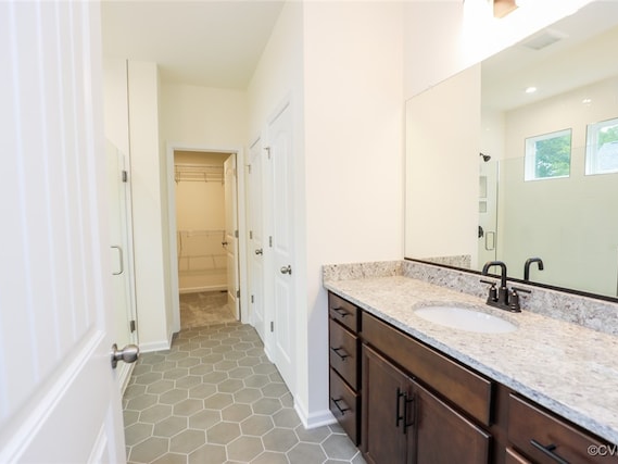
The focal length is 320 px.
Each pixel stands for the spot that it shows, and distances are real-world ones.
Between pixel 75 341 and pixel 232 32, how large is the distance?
2.52 m

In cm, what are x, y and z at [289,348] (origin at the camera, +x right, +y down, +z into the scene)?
(-14, 84, 230)

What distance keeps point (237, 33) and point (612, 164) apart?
8.03 feet

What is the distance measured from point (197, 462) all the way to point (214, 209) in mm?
4142

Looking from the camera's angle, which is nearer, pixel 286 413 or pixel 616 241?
pixel 616 241

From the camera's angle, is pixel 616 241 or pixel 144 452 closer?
pixel 616 241

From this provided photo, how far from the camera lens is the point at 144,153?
114 inches

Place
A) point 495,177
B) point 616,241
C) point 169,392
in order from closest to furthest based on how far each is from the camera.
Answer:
1. point 616,241
2. point 495,177
3. point 169,392

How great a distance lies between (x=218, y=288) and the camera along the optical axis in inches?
213

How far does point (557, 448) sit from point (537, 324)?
0.55m

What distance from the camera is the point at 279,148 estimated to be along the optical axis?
2.32m

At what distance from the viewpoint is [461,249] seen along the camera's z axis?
173 centimetres

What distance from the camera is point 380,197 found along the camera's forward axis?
199 centimetres

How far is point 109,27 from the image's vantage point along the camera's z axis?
7.64 feet

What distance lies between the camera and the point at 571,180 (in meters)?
1.20

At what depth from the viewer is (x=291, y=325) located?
2.23 metres

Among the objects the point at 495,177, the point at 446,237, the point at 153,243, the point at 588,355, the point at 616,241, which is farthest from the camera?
the point at 153,243

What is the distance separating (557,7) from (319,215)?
1330mm

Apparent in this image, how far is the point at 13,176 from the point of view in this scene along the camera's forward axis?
1.32 ft

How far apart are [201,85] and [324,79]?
207 centimetres

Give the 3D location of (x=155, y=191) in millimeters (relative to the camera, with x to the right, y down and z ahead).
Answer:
(-1423, -375, 2946)

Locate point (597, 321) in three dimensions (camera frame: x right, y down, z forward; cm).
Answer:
(97, 30, 107)

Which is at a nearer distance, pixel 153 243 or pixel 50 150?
pixel 50 150
